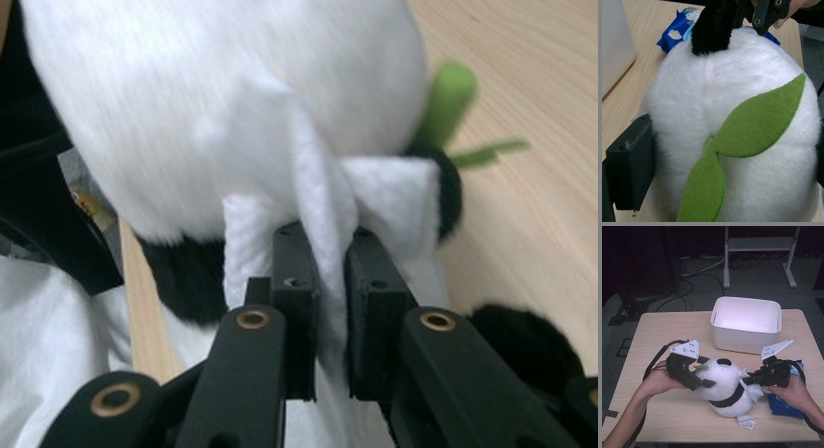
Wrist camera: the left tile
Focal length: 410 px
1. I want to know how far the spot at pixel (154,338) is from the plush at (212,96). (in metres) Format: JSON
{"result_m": 0.213}
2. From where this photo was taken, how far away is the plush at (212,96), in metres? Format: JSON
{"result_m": 0.091}
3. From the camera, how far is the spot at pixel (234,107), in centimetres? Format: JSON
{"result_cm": 8.6}
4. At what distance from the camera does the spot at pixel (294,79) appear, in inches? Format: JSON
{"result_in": 3.5}
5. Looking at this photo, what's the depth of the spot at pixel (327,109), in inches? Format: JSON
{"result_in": 4.0}
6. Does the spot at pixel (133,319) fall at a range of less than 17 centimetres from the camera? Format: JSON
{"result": false}
